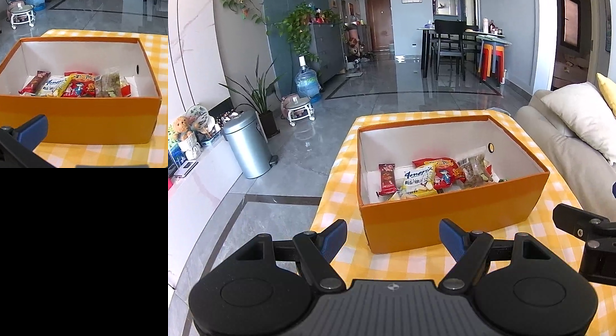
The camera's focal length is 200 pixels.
How far does point (62,91) lie from the point of view of this shot (centimeters)?
=> 41 cm.
Is it the case that point (13,70) is closer to the camera than point (27,1)? Return a boolean.
=> True
Answer this for the image: point (133,132) closer to the camera than point (48,2)? Return a boolean.
=> True
Please compute the straight-line distance between point (133,132) and point (114,92). Report lengths in centimeters.
=> Estimated: 10 cm.
Work out how far point (22,96) is from the camera's viewpoint. Report lengths in centimeters.
=> 29 cm from the camera.
Measure point (27,1) to point (48,2), straight line. Report lengths in centimeters.
=> Best guess: 48 cm.
For this image, determine the depth of point (114,92). Report lengths in centimeters.
=> Roughly 40 cm from the viewpoint.
what is distance between point (13,70) and point (22,96)
Report lengths in centimeters.
=> I'd say 17 cm.
